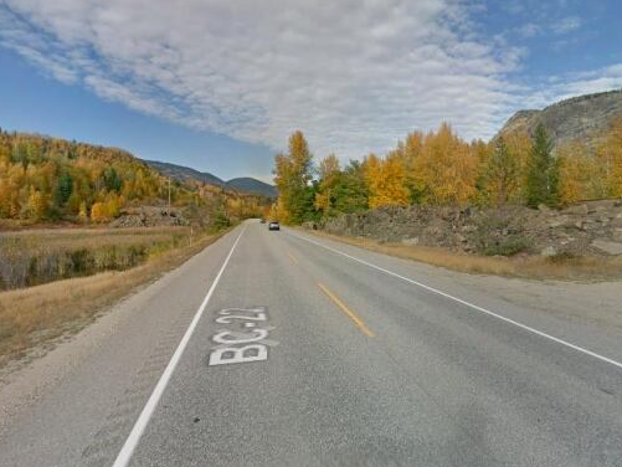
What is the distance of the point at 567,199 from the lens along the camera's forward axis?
152ft

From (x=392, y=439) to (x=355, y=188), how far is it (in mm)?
45965

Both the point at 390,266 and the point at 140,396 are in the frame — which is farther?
the point at 390,266

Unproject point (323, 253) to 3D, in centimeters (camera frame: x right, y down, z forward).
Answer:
(80, 119, 2229)

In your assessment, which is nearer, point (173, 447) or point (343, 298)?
point (173, 447)

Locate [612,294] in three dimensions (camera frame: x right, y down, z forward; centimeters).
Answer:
(840, 170, 997)

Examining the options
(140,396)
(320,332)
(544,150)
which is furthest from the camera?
(544,150)

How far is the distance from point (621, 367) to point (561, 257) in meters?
13.0

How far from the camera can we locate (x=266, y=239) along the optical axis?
3626 centimetres

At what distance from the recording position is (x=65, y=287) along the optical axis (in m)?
15.9

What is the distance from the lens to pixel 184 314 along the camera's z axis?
28.9 ft

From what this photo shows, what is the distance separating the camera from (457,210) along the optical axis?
1271 inches

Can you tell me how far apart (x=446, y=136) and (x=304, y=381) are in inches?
1877

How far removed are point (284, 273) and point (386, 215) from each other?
90.2 feet

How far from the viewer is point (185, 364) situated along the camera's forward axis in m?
5.62

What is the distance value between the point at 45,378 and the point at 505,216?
26.1 m

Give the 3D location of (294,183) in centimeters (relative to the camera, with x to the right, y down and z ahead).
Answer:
(-230, -782, 5877)

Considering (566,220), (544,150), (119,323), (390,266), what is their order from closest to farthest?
1. (119,323)
2. (390,266)
3. (566,220)
4. (544,150)

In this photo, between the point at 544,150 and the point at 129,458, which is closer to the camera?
the point at 129,458

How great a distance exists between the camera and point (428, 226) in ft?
102

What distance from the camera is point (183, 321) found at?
8.23 m

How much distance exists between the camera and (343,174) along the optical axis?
5124cm

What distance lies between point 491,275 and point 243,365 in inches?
463
